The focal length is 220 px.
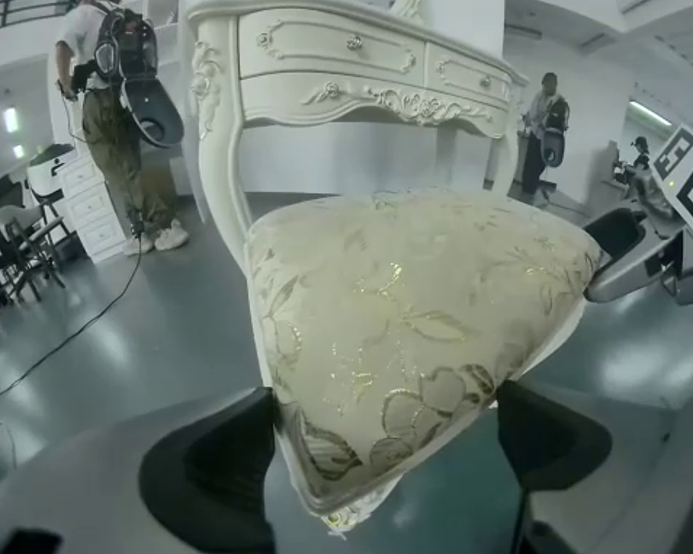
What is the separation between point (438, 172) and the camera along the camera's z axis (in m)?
0.997

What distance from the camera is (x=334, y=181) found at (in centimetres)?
145.4

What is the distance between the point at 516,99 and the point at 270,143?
1.517m

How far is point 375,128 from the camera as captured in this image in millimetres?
1173

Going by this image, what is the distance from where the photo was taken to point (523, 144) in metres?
2.254

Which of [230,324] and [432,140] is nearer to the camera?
[230,324]

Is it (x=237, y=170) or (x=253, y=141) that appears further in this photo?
(x=253, y=141)

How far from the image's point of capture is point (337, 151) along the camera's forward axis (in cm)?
133.6

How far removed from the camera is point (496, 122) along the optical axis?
20.37 inches

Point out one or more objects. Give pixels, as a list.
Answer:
- white carved dressing table (352, 61)
- backpack (130, 45)

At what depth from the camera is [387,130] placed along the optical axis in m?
1.153

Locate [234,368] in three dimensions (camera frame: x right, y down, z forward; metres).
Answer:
(-0.346, 0.273, 0.618)

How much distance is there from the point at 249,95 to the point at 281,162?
133.6cm

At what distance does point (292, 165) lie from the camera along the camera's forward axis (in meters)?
1.496

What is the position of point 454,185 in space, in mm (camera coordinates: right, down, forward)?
(626, -557, 1157)

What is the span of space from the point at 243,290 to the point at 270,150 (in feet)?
3.795

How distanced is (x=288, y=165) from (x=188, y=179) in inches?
29.26

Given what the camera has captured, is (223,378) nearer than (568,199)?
Yes
